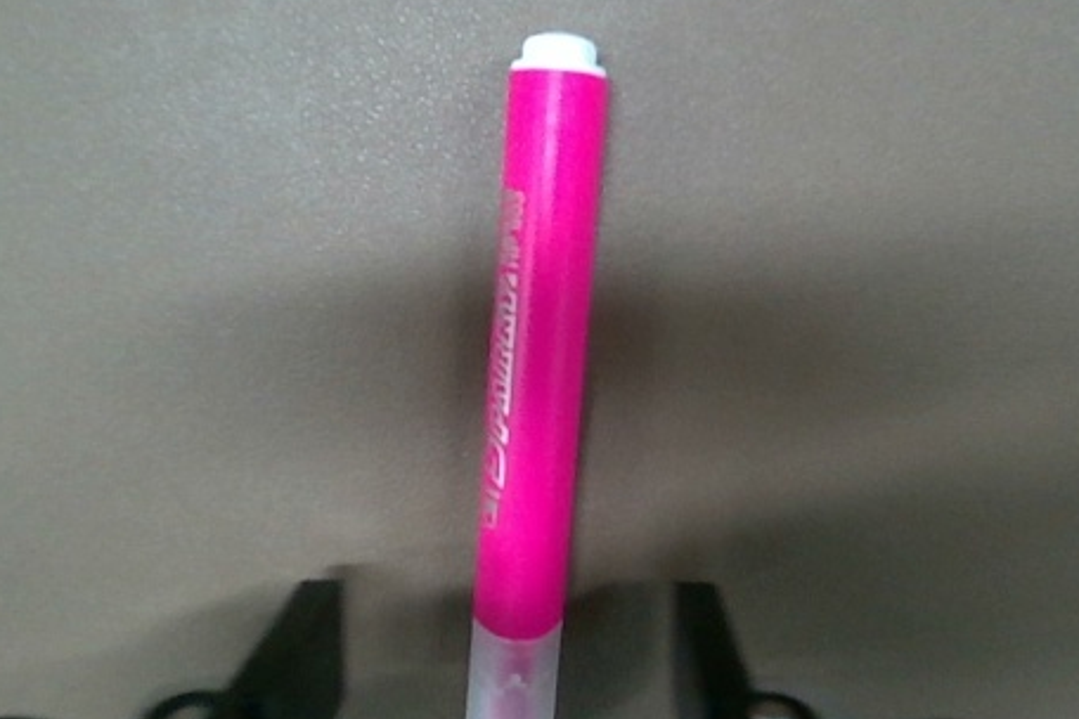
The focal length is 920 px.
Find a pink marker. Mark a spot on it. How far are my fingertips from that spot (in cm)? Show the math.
Where the fingertips would meet: pixel (505, 628), depth ~ 16.4 cm
Pink marker: pixel (559, 83), depth ~ 13.0 cm
Ahead = object depth - fingertip depth = 13.0 - 16.4 = -3.4 cm
Right of the fingertips ~ 1.0 cm
Down from the fingertips ~ -9.0 cm
Total distance = sqrt(ahead**2 + right**2 + down**2) = sqrt((-3.4)**2 + 1.0**2 + (-9.0)**2) = 9.7 cm
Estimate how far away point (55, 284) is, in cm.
14.8
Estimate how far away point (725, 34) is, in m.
0.145
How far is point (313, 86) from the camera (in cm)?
14.5
